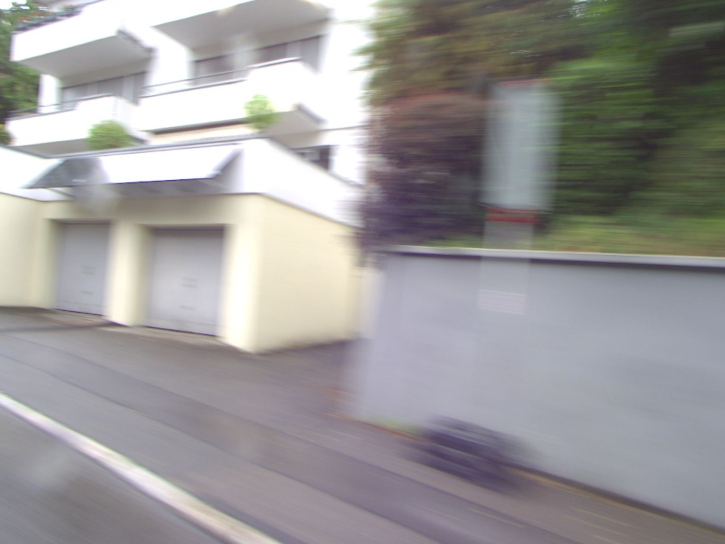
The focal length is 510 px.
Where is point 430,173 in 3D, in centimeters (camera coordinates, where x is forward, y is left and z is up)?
(515, -67, 95)

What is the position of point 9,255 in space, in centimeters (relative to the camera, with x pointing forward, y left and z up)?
(1092, 781, 35)

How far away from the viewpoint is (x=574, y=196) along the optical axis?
4.96 m

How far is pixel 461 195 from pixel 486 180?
1.04ft

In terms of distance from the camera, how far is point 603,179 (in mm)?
4888

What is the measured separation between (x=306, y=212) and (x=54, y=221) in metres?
6.25

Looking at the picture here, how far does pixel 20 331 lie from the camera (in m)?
8.33

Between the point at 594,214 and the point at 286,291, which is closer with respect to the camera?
the point at 594,214

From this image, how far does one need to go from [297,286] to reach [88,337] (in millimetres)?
3745

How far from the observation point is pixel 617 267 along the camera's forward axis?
401 cm

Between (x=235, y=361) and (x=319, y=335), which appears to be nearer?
(x=235, y=361)

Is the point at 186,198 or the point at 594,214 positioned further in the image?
the point at 186,198

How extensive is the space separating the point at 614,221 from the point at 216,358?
579 centimetres

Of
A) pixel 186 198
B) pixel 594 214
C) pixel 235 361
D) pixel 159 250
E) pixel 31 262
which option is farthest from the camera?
pixel 31 262

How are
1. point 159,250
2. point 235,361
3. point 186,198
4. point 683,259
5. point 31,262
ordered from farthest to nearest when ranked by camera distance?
point 31,262, point 159,250, point 186,198, point 235,361, point 683,259

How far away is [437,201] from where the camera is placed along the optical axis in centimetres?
542

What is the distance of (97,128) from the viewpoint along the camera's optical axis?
1168 centimetres

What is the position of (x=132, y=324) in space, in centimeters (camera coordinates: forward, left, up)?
(1004, 466, -102)

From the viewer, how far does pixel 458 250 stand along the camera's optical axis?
4.77 m

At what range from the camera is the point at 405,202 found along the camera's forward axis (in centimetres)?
543

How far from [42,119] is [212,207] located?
401 inches

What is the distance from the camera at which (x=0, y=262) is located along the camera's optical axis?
10739mm

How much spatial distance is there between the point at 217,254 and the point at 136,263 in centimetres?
191
